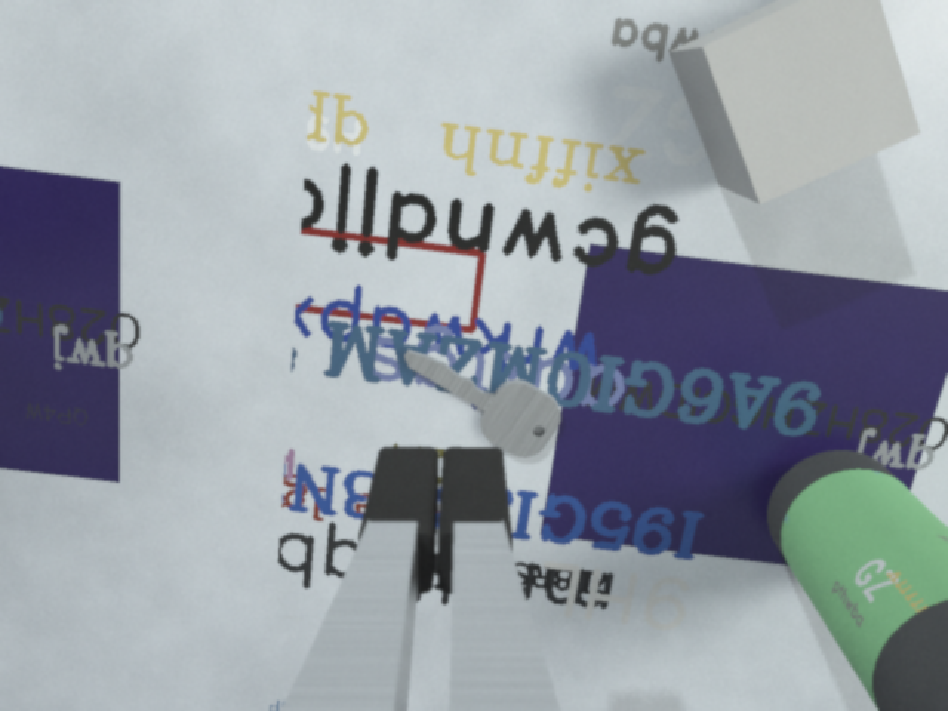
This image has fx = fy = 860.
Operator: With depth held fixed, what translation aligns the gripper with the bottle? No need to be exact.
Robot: Roughly 11 centimeters to the right and 6 centimeters down.
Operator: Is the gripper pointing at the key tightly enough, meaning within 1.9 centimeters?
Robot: No.
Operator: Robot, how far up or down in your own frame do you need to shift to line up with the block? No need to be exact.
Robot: The block is 6 centimeters up.
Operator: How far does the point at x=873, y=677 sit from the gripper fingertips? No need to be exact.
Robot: 13 centimeters.
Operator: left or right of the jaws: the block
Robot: Right for the block.
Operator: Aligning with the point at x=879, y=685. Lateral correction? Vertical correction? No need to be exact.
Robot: Move 11 centimeters to the right and 7 centimeters down.
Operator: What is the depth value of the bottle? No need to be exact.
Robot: Somewhere near 23 centimeters.
